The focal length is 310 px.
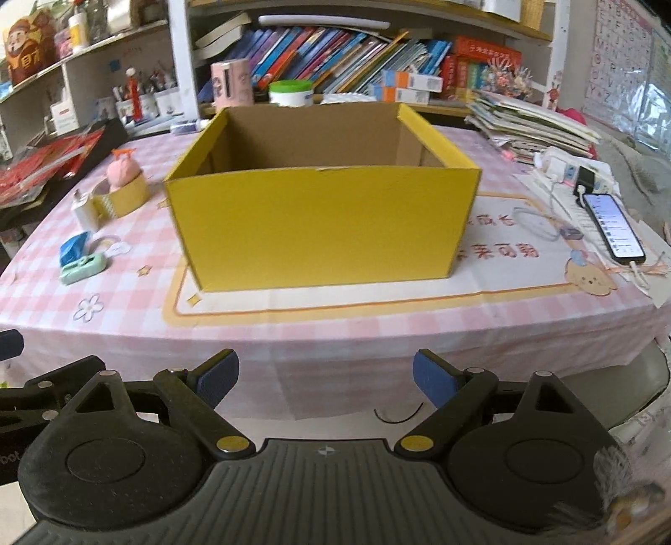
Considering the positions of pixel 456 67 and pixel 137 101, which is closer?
pixel 137 101

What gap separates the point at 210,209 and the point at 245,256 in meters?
0.054

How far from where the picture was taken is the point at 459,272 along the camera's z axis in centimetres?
30.7

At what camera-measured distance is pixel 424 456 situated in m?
0.052

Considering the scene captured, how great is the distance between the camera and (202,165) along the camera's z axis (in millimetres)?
276

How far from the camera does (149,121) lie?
2.431ft

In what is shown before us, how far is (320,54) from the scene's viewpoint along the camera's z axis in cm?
63.6

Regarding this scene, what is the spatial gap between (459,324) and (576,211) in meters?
0.379

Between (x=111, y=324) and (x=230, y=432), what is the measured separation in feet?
0.893

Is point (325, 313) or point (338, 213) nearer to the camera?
point (338, 213)

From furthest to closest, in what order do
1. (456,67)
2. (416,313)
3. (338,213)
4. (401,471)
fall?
(456,67)
(416,313)
(338,213)
(401,471)

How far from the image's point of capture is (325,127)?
15.17 inches

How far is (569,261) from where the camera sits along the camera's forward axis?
32.3 centimetres

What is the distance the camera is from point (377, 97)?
26.39 inches

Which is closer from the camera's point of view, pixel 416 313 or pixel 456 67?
pixel 416 313

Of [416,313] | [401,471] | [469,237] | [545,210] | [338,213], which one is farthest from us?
[545,210]

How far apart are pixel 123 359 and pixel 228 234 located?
0.577ft

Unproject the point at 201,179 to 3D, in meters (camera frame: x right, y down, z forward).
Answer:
(-0.086, -0.070, 0.203)

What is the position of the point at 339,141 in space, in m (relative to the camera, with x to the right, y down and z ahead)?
(0.023, -0.187, 0.401)

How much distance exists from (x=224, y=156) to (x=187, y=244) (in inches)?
6.84

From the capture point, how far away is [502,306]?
27.5 cm

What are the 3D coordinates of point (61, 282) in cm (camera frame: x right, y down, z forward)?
(-33.3, 0.5, 29.6)

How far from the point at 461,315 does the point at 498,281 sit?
0.241 feet
